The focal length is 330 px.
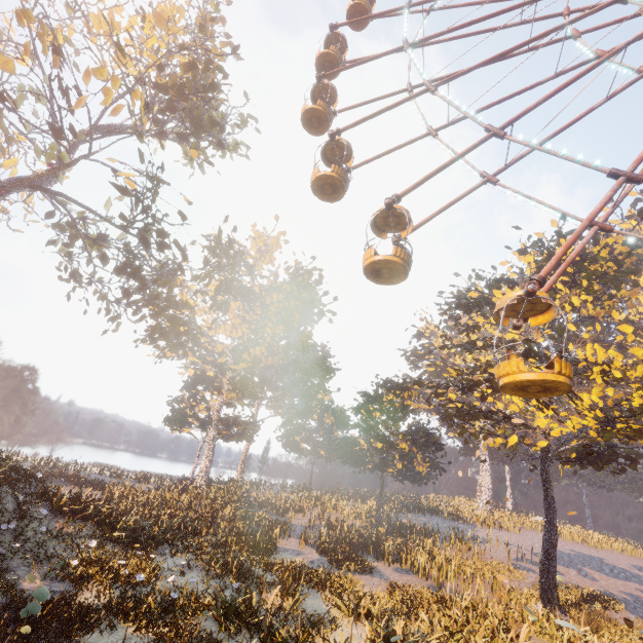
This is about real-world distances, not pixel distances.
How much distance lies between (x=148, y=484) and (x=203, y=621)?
30.2 metres

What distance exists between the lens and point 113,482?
30.1 meters

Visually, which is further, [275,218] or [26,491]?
[275,218]

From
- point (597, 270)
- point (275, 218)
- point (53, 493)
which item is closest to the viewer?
point (53, 493)

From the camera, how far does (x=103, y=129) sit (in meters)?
21.3

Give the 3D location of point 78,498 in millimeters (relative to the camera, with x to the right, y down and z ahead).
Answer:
(-10965, 8005, 14886)

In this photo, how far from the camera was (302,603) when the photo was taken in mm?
12277

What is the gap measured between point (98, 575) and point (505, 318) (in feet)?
51.6

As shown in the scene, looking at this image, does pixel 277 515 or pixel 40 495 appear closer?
pixel 40 495

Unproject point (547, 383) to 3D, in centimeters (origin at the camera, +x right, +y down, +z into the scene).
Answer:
(550, 152, 796)

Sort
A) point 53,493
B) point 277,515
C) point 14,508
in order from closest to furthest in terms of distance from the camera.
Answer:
1. point 14,508
2. point 53,493
3. point 277,515

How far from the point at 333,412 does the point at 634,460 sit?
23822 mm

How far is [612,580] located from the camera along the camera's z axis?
872 inches

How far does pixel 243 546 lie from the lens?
16811 millimetres

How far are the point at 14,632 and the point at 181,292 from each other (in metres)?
27.8

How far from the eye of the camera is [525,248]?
18655 millimetres

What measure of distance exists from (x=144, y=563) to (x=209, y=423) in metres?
23.8

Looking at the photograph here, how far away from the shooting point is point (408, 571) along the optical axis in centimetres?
1862

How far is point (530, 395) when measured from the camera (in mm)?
8934

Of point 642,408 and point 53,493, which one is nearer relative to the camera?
point 642,408

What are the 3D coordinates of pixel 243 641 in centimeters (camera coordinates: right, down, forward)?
(-217, 893, 917)

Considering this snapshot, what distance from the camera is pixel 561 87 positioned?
11.7 m

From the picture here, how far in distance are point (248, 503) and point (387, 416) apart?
14.6 m
